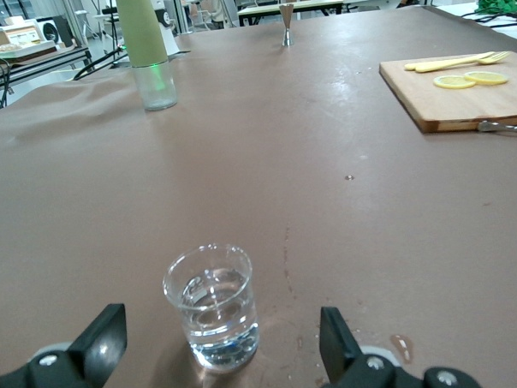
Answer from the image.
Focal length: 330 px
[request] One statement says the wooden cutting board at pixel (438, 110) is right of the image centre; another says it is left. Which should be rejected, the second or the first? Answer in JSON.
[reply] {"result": "the second"}
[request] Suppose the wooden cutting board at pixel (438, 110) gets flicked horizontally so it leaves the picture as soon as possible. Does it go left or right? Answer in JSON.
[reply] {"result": "right"}
